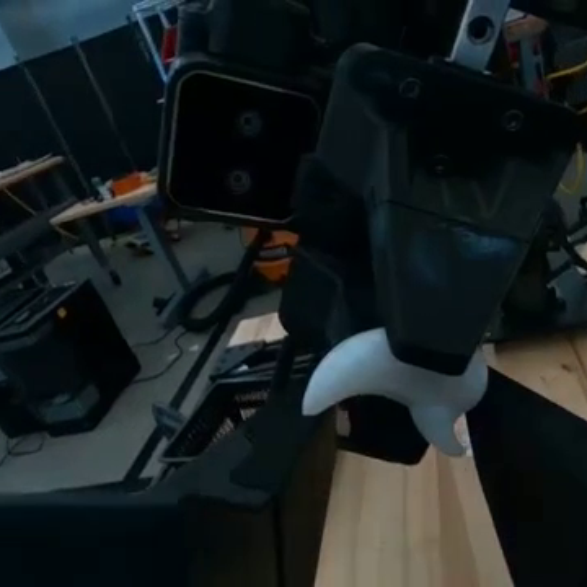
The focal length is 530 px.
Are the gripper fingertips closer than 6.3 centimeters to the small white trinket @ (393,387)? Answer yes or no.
yes
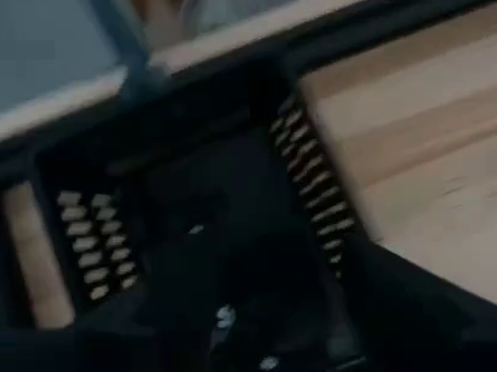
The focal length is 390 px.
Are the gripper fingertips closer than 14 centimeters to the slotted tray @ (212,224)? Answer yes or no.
yes
